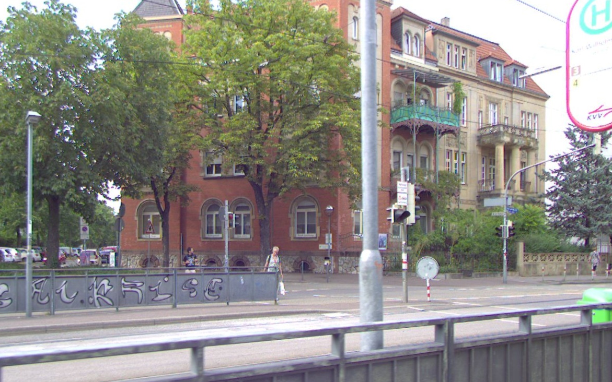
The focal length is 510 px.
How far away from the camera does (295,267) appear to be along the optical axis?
31613mm

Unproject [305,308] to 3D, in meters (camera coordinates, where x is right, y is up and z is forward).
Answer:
(-0.02, -2.59, 11.79)

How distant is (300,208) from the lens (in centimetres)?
3296

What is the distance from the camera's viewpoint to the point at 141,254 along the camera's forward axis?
3412cm

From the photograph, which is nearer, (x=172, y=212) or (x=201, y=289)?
(x=201, y=289)

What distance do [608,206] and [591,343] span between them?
128ft

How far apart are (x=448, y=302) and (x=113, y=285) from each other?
28.5 feet

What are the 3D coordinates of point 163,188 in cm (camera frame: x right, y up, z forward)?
(-880, 20, 3096)

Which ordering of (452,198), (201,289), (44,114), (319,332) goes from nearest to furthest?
(319,332), (201,289), (44,114), (452,198)

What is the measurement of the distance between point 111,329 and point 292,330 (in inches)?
125

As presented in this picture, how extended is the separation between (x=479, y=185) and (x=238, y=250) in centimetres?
1930

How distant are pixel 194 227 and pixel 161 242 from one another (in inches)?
138

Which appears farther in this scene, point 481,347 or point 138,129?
point 138,129

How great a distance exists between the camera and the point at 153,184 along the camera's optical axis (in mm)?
30265

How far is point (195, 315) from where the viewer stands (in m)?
10.0

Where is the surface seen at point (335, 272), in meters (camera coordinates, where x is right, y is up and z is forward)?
(1.53, -4.24, 28.09)

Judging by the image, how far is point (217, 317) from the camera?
393 inches

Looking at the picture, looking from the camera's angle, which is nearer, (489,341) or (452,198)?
(489,341)

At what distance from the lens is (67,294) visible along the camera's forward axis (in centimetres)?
1036

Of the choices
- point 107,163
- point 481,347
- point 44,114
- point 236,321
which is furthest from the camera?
point 107,163

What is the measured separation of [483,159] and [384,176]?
1118cm

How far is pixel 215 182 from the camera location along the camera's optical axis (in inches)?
1352

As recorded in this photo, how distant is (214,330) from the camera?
8668 mm
